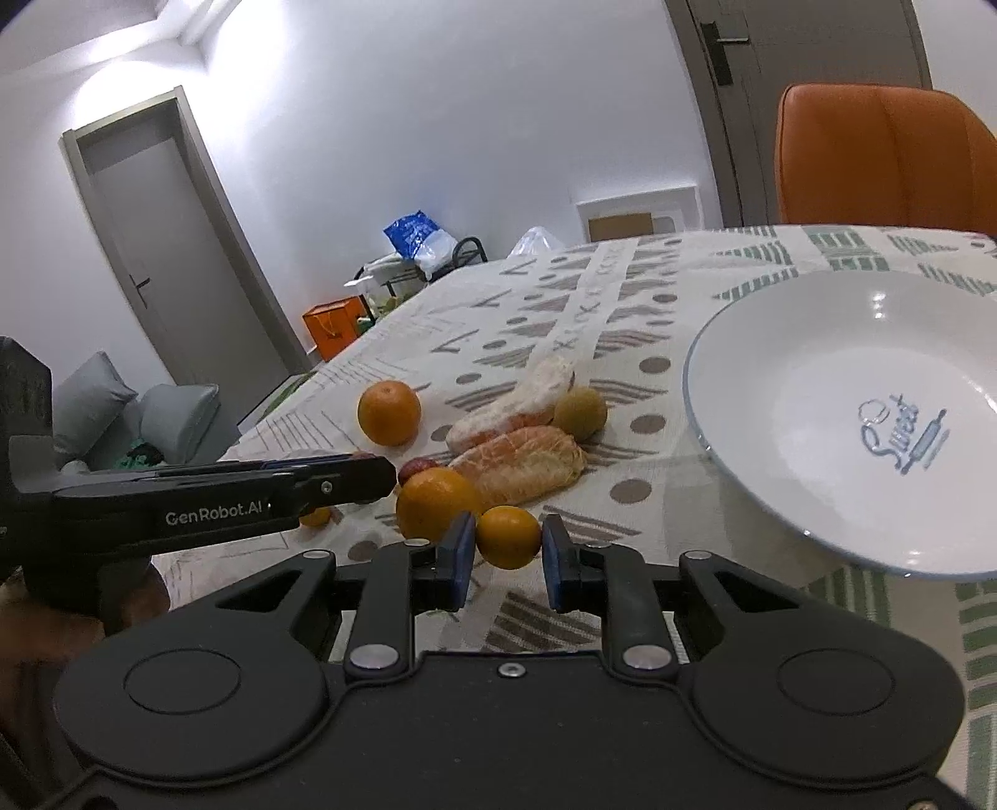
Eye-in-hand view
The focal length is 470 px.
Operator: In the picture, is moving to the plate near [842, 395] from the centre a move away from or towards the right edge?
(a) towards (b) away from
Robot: a
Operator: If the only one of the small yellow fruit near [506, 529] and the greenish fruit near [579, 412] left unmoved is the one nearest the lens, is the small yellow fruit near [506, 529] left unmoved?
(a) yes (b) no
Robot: a
